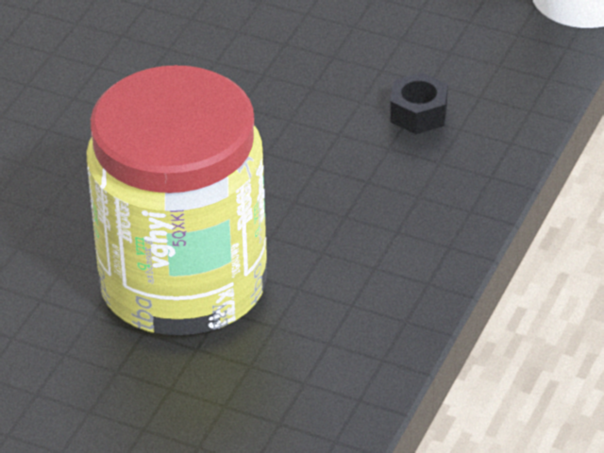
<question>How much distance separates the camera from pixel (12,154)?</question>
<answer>Somewhere near 122.8 cm.</answer>
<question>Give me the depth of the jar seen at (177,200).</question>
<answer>108.2 cm, roughly.</answer>
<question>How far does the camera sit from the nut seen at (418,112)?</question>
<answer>Depth: 122.3 cm.</answer>
